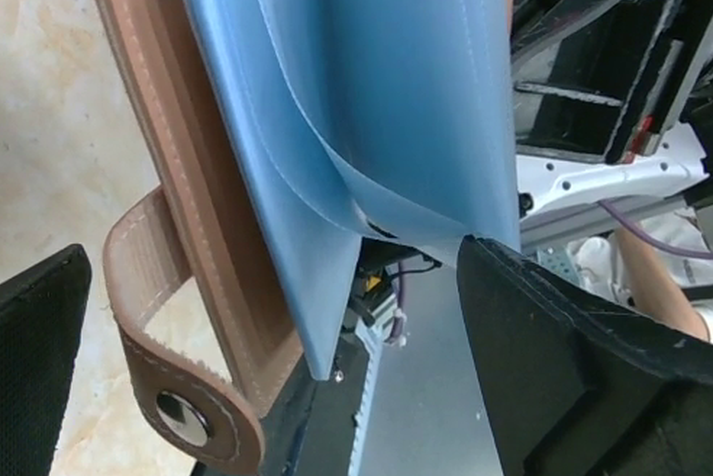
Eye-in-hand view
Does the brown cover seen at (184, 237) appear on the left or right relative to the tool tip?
left

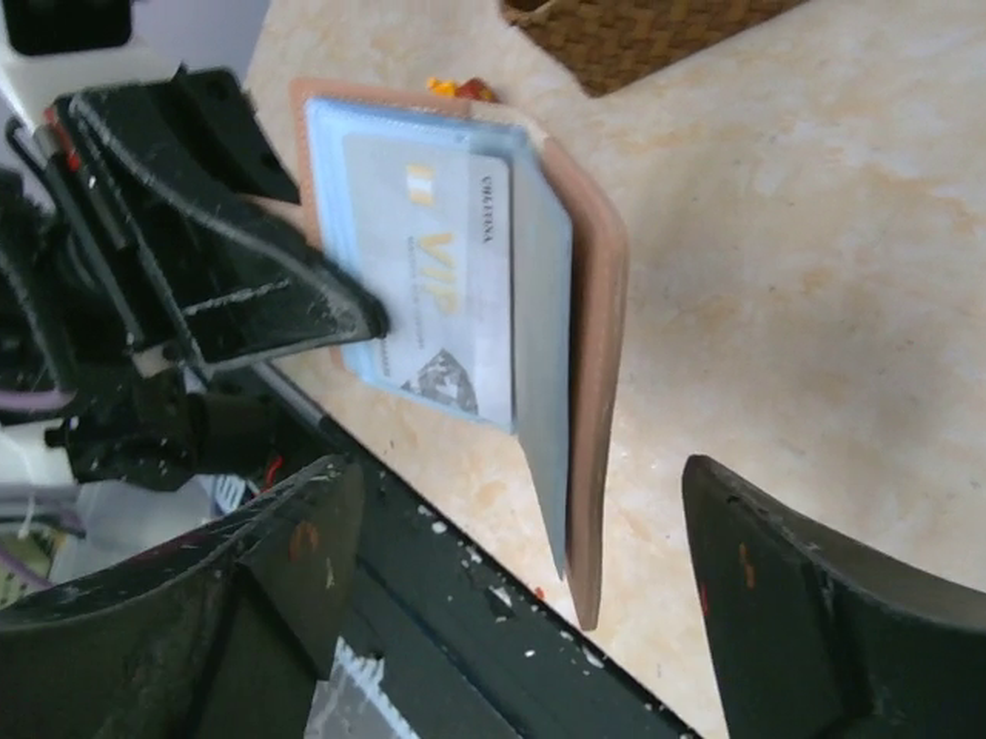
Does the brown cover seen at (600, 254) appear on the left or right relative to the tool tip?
right

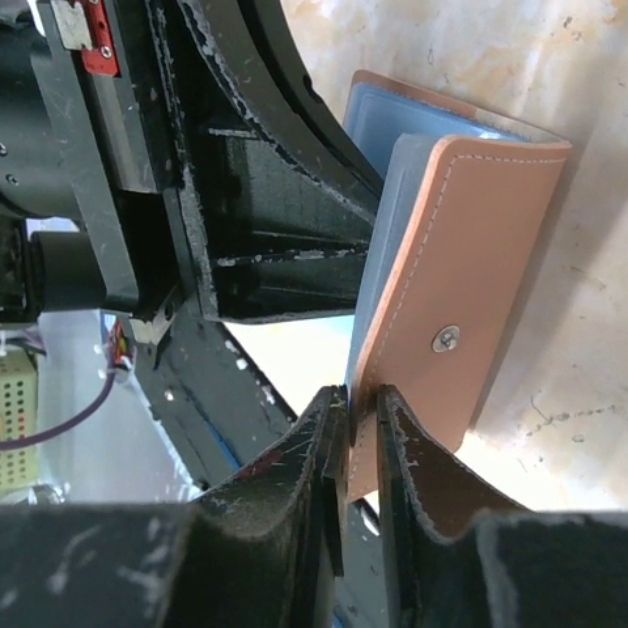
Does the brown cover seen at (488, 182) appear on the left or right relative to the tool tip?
right

